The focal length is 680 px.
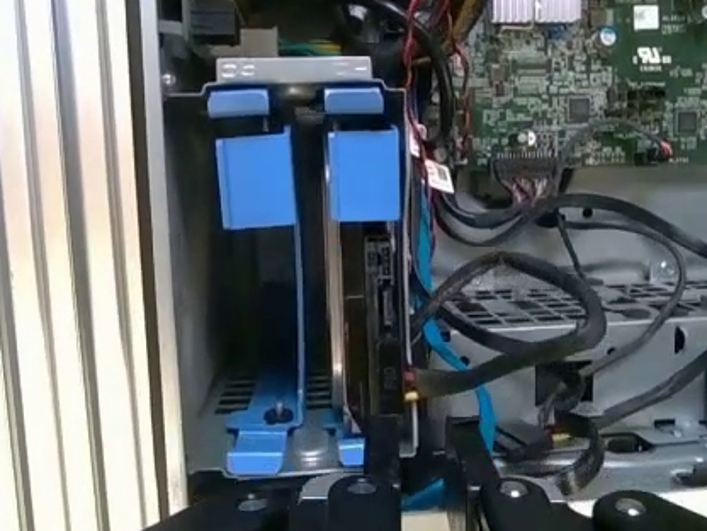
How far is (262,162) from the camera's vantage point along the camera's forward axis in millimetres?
191

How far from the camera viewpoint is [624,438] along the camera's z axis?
0.862 ft

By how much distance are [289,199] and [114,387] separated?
204 millimetres

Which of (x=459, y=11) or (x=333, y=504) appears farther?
(x=459, y=11)

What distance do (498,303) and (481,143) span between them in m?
0.080

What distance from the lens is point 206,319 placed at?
25.4 centimetres

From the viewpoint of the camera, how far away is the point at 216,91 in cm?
18.8

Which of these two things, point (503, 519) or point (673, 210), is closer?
point (503, 519)

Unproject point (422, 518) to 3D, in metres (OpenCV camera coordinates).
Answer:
(0.020, 0.072, 0.193)

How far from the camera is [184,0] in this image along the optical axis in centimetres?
19.8

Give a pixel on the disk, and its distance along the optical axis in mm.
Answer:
(379,303), 200 mm

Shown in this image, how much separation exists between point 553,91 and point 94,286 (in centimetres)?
25.1

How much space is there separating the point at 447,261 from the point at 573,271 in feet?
0.219

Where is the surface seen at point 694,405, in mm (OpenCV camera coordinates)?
(138, 57, 269)

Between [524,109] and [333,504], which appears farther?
[524,109]

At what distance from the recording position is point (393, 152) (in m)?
0.192

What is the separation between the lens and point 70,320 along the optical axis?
0.344 metres

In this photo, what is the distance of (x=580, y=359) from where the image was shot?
26.5cm
